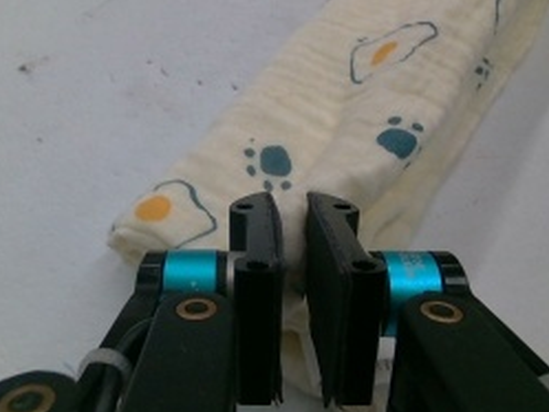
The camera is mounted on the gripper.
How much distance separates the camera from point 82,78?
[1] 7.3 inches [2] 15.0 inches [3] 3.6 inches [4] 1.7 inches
1
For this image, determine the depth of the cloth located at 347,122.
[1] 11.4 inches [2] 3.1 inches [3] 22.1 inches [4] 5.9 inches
4
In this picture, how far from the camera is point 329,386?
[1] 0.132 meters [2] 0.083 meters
2
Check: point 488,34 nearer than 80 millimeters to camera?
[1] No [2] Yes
1
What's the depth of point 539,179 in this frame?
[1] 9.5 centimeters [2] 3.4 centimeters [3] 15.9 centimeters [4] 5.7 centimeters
3
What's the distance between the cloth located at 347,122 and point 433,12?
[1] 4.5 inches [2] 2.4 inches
2
